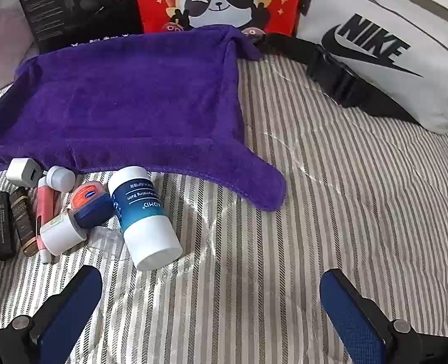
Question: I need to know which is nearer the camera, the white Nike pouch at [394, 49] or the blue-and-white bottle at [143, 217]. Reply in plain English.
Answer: The closer one is the blue-and-white bottle.

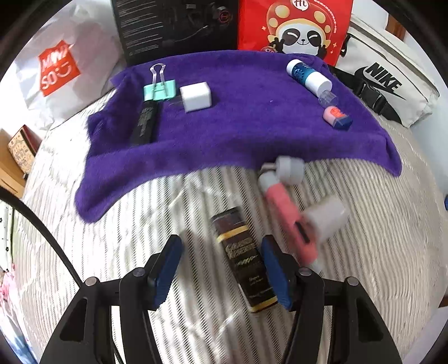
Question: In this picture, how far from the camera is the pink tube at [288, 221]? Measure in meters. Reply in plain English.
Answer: Estimated at 0.117 m.

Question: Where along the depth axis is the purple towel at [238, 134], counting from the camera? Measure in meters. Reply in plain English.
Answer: Roughly 0.119 m from the viewpoint.

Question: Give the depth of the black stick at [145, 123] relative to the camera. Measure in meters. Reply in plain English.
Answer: Approximately 0.158 m.

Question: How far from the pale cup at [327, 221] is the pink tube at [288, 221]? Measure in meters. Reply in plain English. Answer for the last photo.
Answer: About 0.029 m apart.

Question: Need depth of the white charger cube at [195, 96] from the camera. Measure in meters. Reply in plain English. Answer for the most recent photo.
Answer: Depth: 0.158 m.

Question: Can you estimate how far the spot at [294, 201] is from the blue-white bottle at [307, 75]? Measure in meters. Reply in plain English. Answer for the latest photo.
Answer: Straight line: 0.199 m.

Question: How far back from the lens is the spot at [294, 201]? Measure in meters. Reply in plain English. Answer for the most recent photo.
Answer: Roughly 0.136 m from the viewpoint.

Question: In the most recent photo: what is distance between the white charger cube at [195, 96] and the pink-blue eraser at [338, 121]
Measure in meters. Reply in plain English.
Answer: 0.167 m

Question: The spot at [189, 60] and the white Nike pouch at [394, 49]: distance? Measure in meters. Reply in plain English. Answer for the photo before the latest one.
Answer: It comes to 0.265 m.

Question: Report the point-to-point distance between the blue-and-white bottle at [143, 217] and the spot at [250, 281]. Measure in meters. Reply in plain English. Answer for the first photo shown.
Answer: Roughly 0.089 m.

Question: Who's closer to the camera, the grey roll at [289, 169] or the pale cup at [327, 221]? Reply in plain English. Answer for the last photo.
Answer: The pale cup sits closer.

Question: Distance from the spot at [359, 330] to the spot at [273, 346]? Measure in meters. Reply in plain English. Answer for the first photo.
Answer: Straight line: 0.102 m.

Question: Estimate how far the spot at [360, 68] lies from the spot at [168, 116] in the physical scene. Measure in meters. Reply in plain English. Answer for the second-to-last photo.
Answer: Roughly 0.255 m in a straight line.

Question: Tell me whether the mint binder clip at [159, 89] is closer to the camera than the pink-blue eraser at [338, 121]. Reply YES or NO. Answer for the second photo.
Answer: NO

